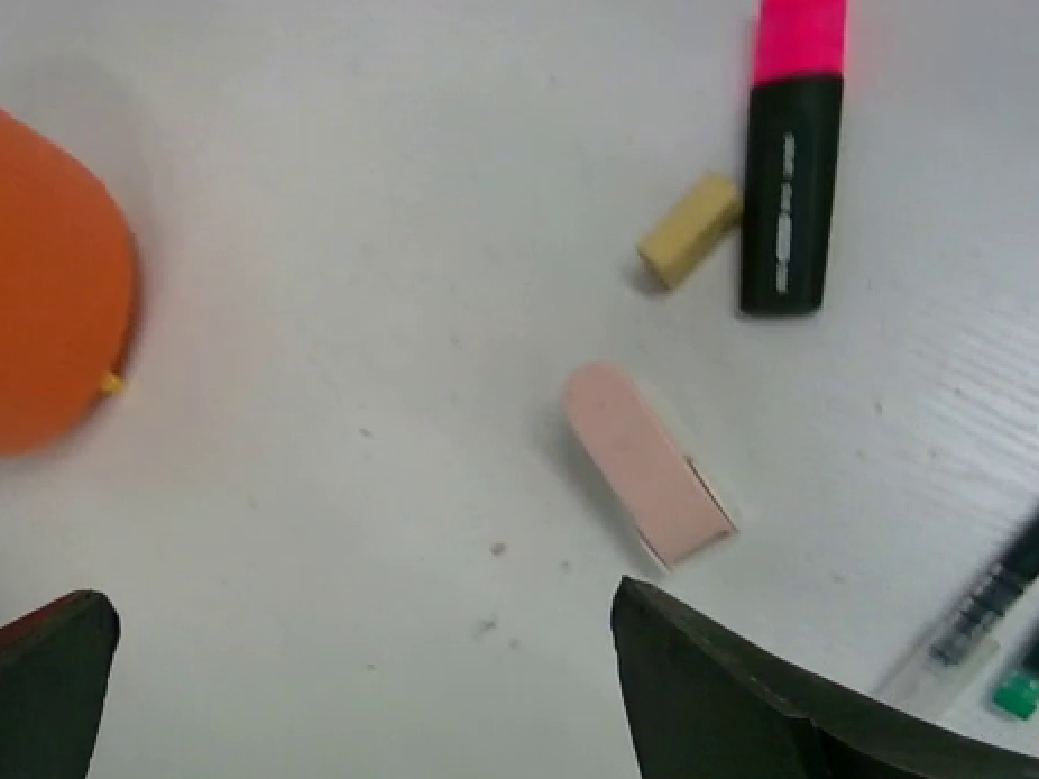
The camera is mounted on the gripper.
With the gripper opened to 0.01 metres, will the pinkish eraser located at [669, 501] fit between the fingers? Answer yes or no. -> No.
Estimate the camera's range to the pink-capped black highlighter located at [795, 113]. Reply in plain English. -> In camera coordinates, the pink-capped black highlighter located at [795, 113] has a depth of 0.268 metres.
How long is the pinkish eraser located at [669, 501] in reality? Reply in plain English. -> The span of the pinkish eraser located at [669, 501] along its longest direction is 0.063 metres.
